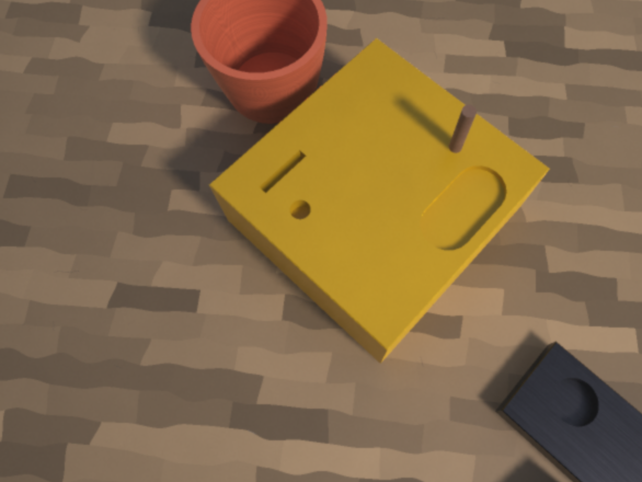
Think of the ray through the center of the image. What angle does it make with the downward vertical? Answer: 19°
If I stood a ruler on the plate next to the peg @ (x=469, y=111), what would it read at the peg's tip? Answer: 3.2cm
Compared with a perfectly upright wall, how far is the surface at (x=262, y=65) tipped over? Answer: 90°
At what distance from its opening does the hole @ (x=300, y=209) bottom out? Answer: 0.8cm
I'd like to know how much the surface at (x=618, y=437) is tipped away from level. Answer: 0°
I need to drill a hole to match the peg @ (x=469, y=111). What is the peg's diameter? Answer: 0.7cm
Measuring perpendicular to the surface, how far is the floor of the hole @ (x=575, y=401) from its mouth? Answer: 0.7cm
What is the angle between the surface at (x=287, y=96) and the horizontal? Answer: 81°
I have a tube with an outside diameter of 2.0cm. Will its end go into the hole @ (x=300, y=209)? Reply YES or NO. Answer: NO
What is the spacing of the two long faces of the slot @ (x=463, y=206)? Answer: 2.5cm
